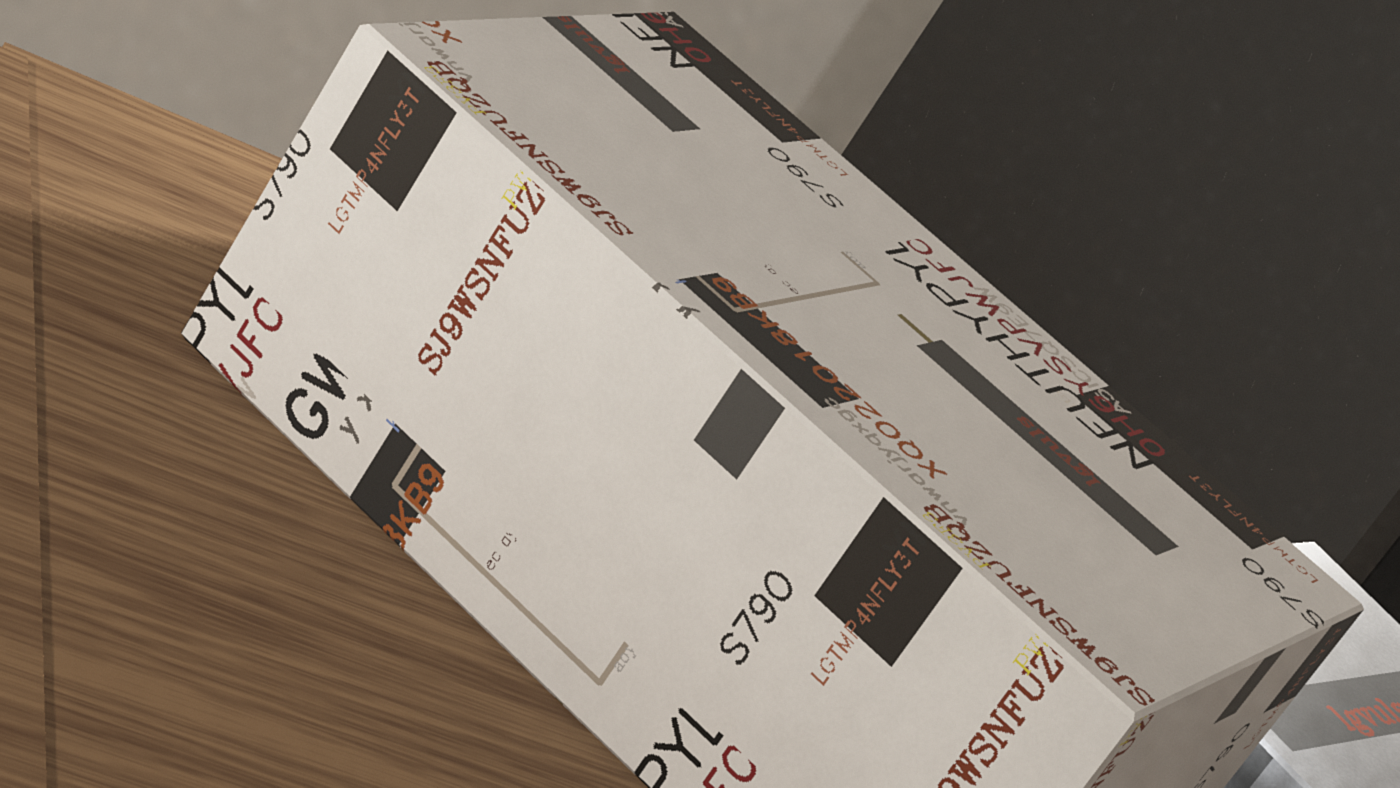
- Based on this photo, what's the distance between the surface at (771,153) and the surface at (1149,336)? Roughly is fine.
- 1.9 m
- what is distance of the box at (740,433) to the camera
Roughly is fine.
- 0.5 m
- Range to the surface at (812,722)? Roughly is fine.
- 0.5 m
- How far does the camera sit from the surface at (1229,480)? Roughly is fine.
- 2.4 m
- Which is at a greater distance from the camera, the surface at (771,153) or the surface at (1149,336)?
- the surface at (1149,336)
